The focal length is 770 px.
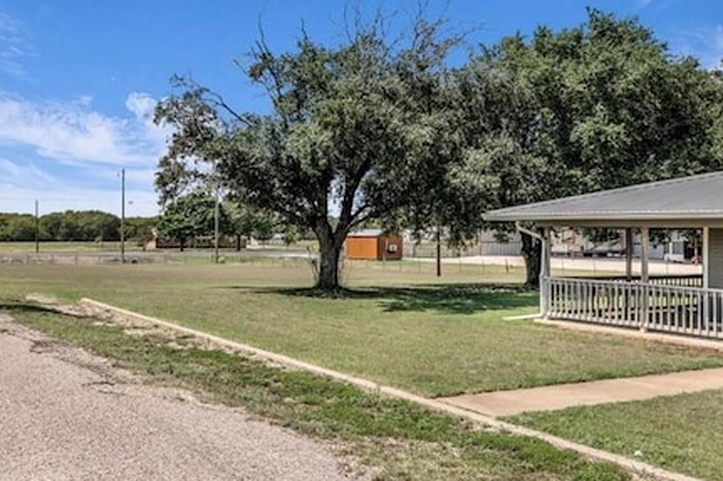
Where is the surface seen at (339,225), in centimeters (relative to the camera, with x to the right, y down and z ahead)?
(-70, -49, 2436)

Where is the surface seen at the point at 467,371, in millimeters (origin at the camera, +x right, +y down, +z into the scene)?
(1305, 1615, 9600)

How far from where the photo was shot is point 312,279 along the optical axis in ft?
104

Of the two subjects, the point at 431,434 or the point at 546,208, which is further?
the point at 546,208

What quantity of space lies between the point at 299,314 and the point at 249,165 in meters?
6.42

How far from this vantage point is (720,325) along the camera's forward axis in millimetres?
14003

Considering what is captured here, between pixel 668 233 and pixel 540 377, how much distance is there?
29.6 meters

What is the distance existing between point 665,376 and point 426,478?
5.61m

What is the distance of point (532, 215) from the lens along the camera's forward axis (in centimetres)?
1548

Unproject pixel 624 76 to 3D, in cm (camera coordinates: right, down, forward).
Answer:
(840, -526, 2460)

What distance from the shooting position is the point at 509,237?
32649 millimetres

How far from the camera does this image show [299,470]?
5.37m

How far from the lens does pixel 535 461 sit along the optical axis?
5716mm

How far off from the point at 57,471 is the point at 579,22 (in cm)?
2691

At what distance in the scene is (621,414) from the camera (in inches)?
289

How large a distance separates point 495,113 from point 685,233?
11892 millimetres

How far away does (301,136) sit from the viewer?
20.1 metres

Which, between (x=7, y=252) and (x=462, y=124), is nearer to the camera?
(x=462, y=124)

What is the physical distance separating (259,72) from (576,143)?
10.3 meters

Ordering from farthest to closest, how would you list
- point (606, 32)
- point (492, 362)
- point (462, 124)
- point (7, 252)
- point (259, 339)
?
point (7, 252), point (606, 32), point (462, 124), point (259, 339), point (492, 362)

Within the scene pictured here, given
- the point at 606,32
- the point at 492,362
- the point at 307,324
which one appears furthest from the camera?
the point at 606,32

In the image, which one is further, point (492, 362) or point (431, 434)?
point (492, 362)

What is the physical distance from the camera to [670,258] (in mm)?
60471
